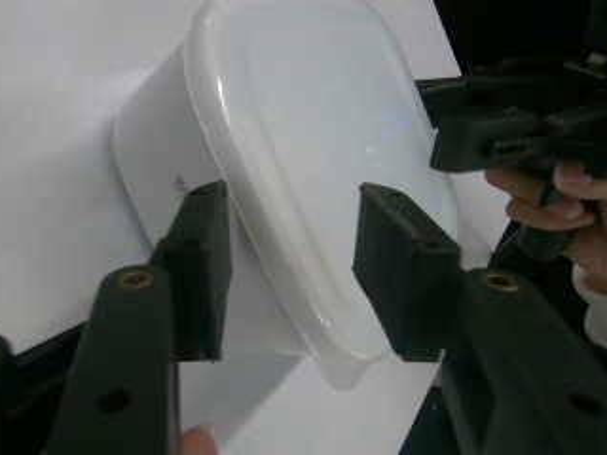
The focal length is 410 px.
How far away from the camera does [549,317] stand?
0.068 meters

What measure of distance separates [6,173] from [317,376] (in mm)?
151

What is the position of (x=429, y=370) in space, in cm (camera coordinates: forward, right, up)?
(28.0, 8.3, -9.5)

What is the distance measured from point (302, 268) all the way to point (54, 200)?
0.265ft

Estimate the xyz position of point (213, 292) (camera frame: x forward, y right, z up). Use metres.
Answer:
(0.073, -0.016, -0.012)

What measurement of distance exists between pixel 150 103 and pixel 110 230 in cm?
4.5

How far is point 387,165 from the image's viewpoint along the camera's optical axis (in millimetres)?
154

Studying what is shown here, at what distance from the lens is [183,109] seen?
0.106m

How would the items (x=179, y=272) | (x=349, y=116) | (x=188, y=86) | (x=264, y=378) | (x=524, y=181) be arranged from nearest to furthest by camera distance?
(x=179, y=272)
(x=188, y=86)
(x=349, y=116)
(x=264, y=378)
(x=524, y=181)

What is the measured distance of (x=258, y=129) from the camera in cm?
10.3

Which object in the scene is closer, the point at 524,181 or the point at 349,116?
the point at 349,116

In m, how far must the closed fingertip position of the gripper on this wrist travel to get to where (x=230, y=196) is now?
0.015

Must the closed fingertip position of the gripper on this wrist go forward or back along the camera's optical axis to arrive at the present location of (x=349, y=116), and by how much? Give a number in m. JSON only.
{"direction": "forward", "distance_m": 0.033}

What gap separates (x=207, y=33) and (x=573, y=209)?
20.9 centimetres

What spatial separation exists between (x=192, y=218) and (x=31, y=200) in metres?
0.071

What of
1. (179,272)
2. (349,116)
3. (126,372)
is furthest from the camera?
(349,116)

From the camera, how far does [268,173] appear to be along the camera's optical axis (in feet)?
0.336

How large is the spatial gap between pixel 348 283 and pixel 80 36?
0.127 metres

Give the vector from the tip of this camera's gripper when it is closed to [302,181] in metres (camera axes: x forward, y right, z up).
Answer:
(0.005, 0.004, 0.008)

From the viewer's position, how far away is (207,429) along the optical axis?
0.139 m

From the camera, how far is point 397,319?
8.5 centimetres

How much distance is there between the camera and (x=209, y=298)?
71 millimetres

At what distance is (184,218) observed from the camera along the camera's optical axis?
3.05 inches

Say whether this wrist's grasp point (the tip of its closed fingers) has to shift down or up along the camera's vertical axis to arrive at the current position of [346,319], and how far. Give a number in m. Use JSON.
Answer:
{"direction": "down", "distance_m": 0.029}

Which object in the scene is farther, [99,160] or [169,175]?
[99,160]

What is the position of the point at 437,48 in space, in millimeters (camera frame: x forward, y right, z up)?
(462, 145, 196)

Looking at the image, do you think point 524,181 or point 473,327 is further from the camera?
point 524,181
